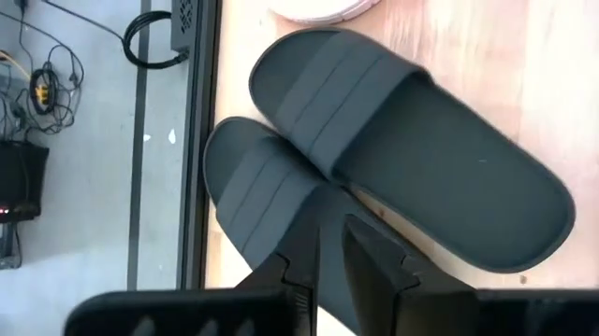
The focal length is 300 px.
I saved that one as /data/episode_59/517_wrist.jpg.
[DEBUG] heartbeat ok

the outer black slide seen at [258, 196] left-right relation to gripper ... Left.
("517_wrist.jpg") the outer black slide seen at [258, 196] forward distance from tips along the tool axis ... 9.7cm.
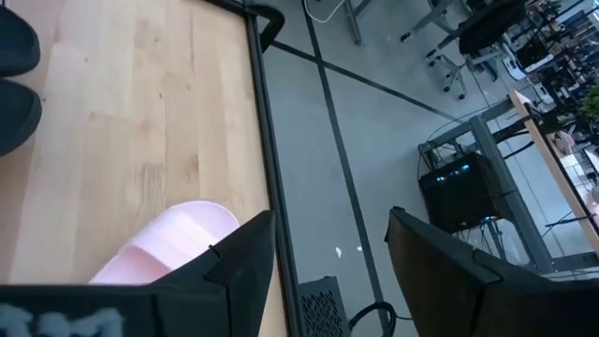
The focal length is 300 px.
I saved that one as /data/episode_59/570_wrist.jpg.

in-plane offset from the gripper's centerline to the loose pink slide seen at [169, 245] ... 15.9cm left, then 14.4cm down.
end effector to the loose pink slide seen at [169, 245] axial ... 19.3cm.
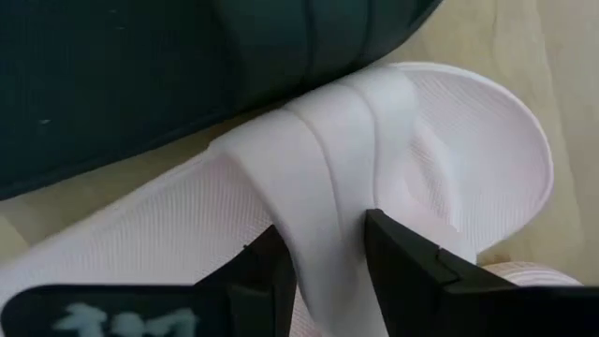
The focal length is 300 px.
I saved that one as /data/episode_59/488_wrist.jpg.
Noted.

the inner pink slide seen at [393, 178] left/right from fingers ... 2.6cm right.
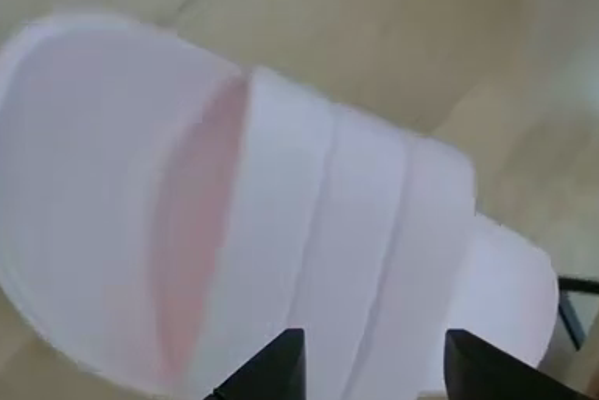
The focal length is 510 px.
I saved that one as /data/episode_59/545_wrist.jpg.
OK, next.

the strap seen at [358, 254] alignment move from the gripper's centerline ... 0.3cm left, then 0.9cm up.
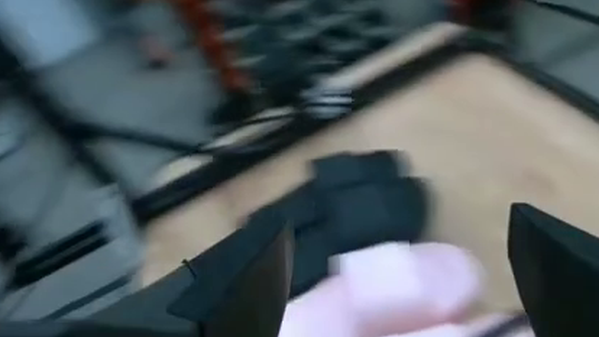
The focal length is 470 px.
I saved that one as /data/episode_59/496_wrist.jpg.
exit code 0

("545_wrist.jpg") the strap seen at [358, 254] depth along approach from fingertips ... 3.4cm.
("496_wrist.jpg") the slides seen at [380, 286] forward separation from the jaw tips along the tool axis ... 26.2cm.
